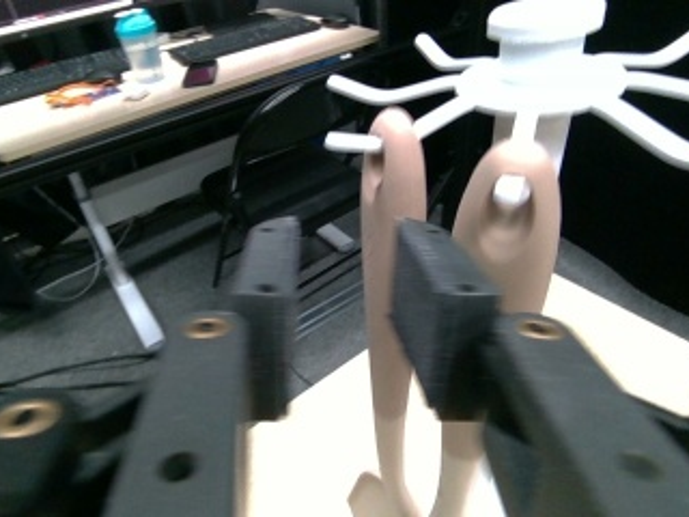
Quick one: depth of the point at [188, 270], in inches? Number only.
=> 69.0
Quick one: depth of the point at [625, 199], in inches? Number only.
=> 52.7
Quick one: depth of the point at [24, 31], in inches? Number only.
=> 46.9
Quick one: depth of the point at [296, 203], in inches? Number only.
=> 49.5
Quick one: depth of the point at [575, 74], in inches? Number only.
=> 4.7
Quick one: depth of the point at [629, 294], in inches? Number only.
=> 57.1
